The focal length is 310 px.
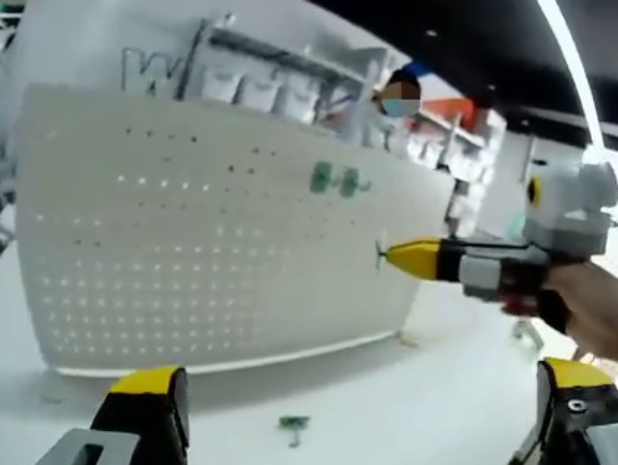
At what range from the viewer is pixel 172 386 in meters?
0.090

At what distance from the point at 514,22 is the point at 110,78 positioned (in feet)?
11.721

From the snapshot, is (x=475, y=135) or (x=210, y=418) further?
(x=475, y=135)

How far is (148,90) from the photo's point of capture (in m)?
2.190

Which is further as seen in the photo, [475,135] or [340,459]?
[475,135]

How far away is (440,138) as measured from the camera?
365.6 centimetres

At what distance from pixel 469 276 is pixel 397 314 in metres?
0.472

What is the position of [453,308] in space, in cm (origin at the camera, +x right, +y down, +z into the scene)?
(42.8, 23.5, 84.8)

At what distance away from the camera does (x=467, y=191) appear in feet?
13.723

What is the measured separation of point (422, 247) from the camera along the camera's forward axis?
23.3cm

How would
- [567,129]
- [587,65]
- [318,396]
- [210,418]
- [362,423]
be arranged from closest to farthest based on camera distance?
[210,418] < [362,423] < [318,396] < [587,65] < [567,129]

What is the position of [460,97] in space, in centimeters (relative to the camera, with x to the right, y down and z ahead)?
(225.6, -207.4, 402.7)

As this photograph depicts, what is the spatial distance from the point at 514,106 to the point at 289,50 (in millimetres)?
3682

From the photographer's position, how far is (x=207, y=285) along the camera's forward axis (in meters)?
0.394

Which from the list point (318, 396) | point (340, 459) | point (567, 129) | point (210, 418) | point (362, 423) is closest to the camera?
point (340, 459)

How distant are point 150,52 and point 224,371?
264.3cm

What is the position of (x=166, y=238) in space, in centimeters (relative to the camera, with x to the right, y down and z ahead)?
(-17.2, 0.8, 34.6)

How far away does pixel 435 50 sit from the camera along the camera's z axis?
2950 mm

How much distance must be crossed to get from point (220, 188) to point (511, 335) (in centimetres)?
85.5

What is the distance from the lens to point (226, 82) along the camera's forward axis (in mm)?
1949

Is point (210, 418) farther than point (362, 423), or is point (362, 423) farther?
point (362, 423)

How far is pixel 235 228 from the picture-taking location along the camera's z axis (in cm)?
38.7

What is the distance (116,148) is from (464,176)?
468.0cm
